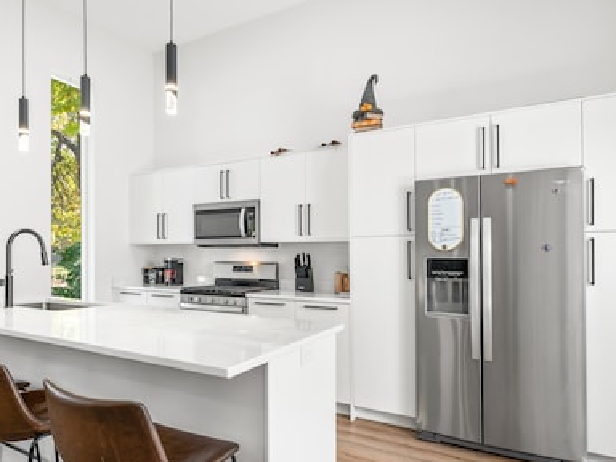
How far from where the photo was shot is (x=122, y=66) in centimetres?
517

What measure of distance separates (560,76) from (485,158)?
1.01 metres

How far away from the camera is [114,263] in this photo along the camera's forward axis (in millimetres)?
4951

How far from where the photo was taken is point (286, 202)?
4.32 m

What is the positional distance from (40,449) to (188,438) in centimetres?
121

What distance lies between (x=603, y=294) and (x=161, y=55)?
4.82 meters

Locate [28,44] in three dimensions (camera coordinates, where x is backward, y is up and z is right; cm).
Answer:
(-412, 165, -248)

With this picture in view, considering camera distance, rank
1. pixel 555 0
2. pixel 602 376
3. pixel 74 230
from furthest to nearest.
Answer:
pixel 74 230 > pixel 555 0 > pixel 602 376

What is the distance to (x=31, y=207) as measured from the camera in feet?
13.2

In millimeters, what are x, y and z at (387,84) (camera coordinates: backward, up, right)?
(-4369, 1231, 641)

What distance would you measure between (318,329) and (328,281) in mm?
2365

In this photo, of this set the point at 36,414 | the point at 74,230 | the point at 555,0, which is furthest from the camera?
the point at 74,230

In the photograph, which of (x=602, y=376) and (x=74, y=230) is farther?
(x=74, y=230)

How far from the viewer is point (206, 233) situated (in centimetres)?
464

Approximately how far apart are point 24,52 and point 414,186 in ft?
11.5

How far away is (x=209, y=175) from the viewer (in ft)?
15.5

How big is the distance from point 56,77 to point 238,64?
5.89ft

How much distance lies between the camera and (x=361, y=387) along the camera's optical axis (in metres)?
3.59

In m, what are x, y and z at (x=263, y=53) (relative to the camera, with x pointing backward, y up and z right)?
(-4.99, 1.76, -0.47)

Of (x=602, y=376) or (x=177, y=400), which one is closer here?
(x=177, y=400)

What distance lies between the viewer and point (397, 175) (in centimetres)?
357

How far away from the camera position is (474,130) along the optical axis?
336cm
